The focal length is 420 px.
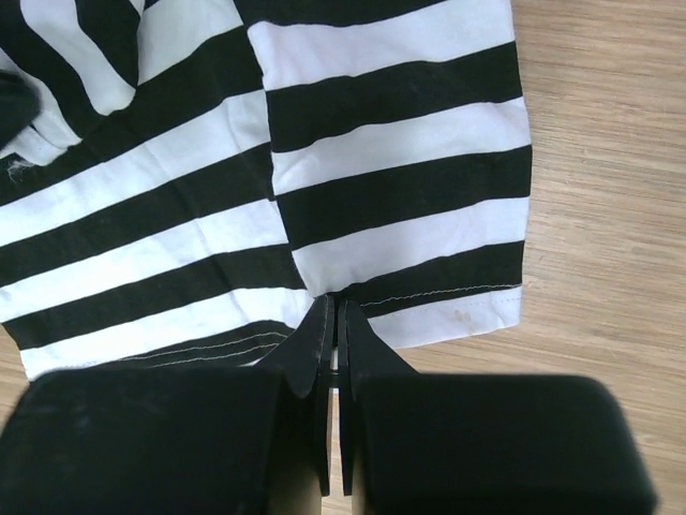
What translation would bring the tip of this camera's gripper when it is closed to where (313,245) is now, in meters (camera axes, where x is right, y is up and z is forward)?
(-0.009, 0.022, 0.011)

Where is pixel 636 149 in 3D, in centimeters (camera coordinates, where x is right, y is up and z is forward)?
(11.2, 4.1, 16.0)

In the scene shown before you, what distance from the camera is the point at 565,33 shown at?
0.495 ft

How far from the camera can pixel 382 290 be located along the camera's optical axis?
0.167m

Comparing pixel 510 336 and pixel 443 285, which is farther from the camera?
pixel 510 336

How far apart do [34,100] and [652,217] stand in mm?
241

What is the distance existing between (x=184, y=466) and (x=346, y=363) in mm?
59

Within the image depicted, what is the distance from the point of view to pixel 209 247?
191 millimetres

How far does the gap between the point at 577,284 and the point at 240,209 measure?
0.149 m

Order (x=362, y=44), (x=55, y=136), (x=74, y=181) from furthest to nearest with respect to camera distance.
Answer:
(x=74, y=181)
(x=55, y=136)
(x=362, y=44)

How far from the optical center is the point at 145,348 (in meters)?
0.215

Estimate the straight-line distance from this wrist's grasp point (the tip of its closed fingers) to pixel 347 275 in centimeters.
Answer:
1.8

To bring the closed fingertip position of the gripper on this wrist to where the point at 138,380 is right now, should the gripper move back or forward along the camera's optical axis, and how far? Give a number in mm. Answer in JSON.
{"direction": "back", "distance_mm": 115}

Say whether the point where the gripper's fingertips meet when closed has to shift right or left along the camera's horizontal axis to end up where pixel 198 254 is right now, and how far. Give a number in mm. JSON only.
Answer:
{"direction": "left", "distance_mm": 65}

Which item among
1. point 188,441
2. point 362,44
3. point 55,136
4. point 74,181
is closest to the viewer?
point 188,441

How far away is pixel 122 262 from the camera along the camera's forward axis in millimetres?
202

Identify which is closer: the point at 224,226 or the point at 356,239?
the point at 356,239

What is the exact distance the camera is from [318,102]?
0.147 m

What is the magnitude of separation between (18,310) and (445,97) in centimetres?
23.2

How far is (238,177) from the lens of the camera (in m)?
0.176

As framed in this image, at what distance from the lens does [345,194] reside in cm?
15.6

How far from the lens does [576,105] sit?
0.518ft

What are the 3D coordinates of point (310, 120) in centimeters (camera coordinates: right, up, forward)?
(-1.2, 4.9, 14.9)

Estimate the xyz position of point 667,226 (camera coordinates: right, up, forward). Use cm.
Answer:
(13.0, 1.2, 16.7)

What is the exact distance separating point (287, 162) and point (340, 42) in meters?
0.045

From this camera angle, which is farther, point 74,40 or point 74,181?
point 74,181

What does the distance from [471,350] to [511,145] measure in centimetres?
9.6
